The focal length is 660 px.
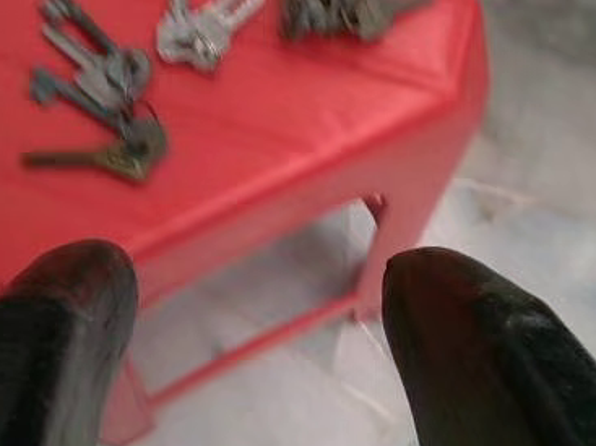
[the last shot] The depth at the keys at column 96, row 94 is 25.0 centimetres.
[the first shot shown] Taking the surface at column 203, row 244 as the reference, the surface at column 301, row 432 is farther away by 37.2 centimetres.
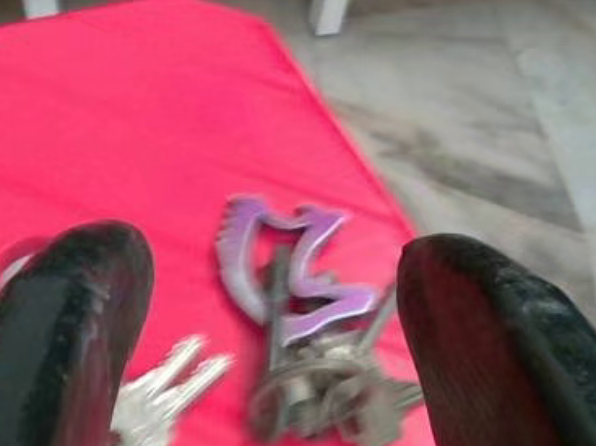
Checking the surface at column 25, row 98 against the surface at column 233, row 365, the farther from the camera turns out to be the surface at column 25, row 98.
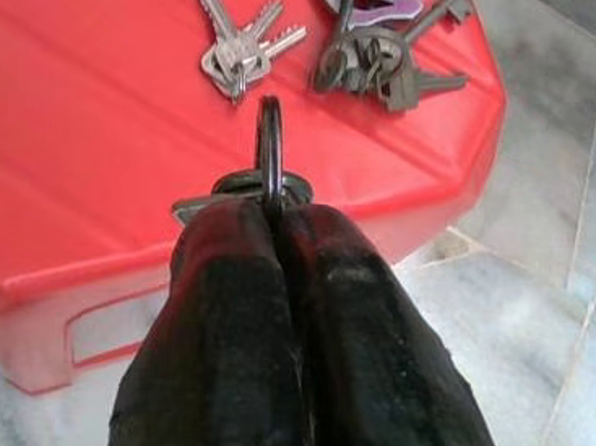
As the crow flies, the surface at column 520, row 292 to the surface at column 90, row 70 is 64.4 centimetres.
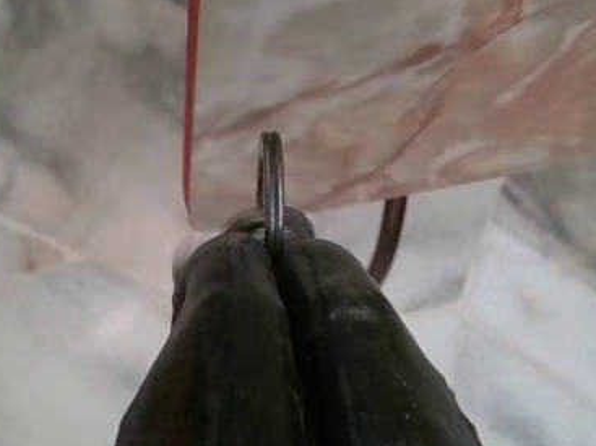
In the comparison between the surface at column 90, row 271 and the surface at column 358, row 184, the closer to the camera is the surface at column 358, row 184.
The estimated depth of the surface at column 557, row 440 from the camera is 73.2 centimetres.
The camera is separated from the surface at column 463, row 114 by 38.0 centimetres.
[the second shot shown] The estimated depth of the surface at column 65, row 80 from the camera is 26.4 centimetres.
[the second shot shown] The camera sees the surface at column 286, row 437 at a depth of 19.4 centimetres.
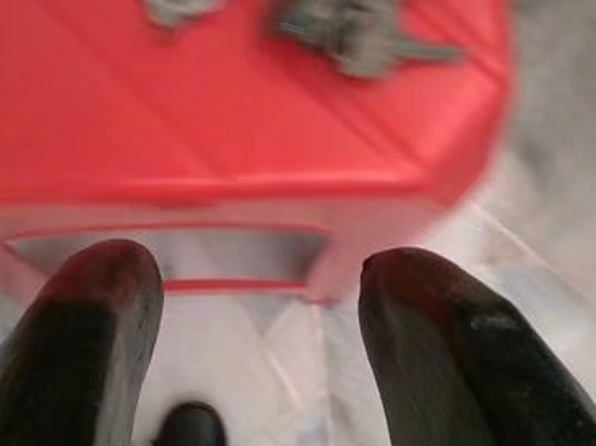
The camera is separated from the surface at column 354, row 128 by 22.8 centimetres.
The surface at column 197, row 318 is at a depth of 64.0 centimetres.
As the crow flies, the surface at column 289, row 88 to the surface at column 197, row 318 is 44.9 centimetres.
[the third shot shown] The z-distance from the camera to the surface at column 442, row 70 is 28.9 centimetres.
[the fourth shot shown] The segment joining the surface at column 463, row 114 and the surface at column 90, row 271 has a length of 45.2 centimetres.
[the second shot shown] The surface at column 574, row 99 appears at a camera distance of 98.5 centimetres.
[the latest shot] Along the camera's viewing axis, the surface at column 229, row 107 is 22.3 centimetres out.
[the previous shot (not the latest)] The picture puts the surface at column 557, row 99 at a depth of 39.8 centimetres.
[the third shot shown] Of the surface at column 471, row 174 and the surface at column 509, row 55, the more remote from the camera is the surface at column 509, row 55.
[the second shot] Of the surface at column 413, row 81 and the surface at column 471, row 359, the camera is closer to the surface at column 471, row 359.
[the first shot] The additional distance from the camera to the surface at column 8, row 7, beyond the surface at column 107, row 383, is 17.9 centimetres.
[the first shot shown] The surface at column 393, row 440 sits 64.5 centimetres from the camera.
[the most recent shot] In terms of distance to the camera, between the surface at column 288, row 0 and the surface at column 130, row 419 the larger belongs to the surface at column 288, row 0.
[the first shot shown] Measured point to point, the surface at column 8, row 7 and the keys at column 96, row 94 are 6.0 centimetres apart.
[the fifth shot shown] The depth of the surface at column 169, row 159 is 21.9 centimetres.
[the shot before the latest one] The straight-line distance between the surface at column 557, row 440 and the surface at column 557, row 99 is 47.3 centimetres.
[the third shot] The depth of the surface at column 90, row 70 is 24.8 centimetres.
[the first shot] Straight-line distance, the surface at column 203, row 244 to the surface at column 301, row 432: 42.3 centimetres.
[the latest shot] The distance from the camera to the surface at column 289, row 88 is 22.6 centimetres.
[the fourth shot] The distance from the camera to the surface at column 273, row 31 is 25.3 centimetres.
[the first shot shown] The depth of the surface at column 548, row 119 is 79.8 centimetres.
